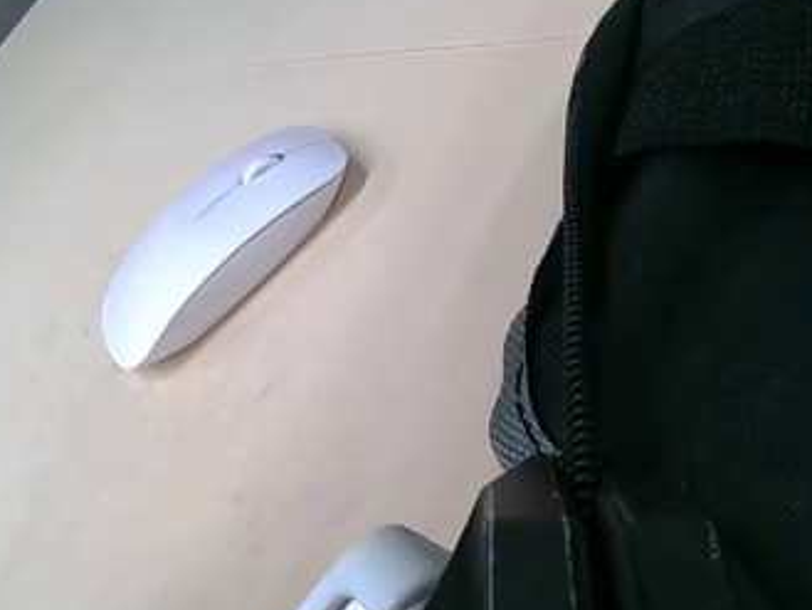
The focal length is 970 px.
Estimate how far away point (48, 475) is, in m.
0.328
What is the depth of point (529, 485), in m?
0.088
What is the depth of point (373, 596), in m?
0.129
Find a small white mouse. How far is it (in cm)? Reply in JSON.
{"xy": [228, 230], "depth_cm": 33.7}
